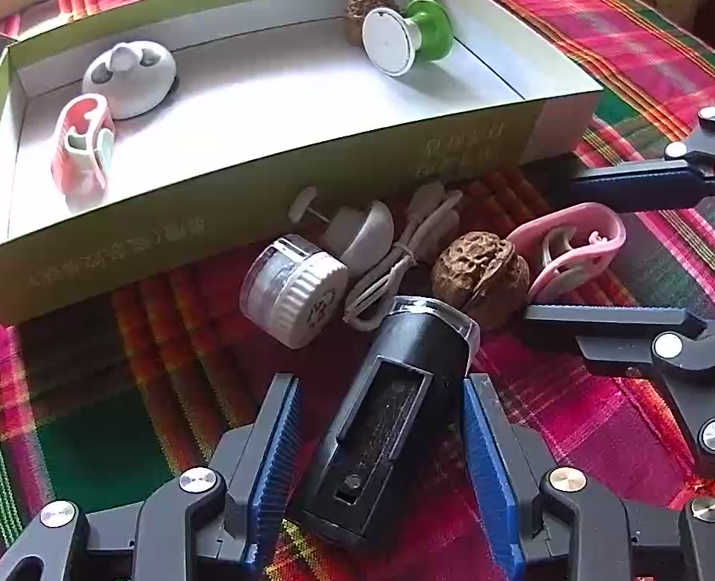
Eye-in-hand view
Along the viewing direction, how far away is the pink-white clip located at column 82, row 148? Use m. Number only.
0.163
Work out how far the white round gadget located at column 129, row 78 is from the green open box located at column 255, row 195. Use m. Number only.
0.104
The walnut located at column 364, row 7 vs the green open box located at column 255, row 195, which is nearer the lens?
green open box
please estimate depth for the white jar located at column 294, row 289
Use m. Number only.
0.119
Who's closer to the camera, the pink clip located at column 572, row 242 or the white round gadget located at column 129, row 78?
pink clip
What's the length of the vector from the pink-white clip located at column 82, row 148 to the white jar located at column 294, row 289? Use m. Number only.
0.117
Find the distance between the green-white spool located at column 408, row 34 and the camera. Use m. Number only.
0.188
whats closer to the camera pixel column 711, row 160 or pixel column 640, row 29
pixel column 711, row 160
